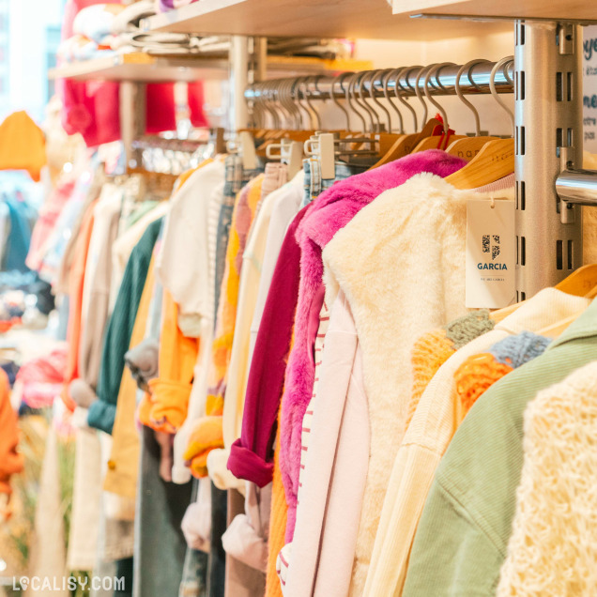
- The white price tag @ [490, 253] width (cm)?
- ~5.1 cm.
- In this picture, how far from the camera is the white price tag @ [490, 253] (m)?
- ~1.348 m.
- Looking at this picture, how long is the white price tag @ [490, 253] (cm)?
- ~11.5 cm.
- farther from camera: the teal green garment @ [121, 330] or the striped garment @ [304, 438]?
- The teal green garment.
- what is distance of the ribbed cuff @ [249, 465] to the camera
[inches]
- ~60.8 in.
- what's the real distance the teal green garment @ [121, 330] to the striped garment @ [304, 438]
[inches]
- ~30.6 in.
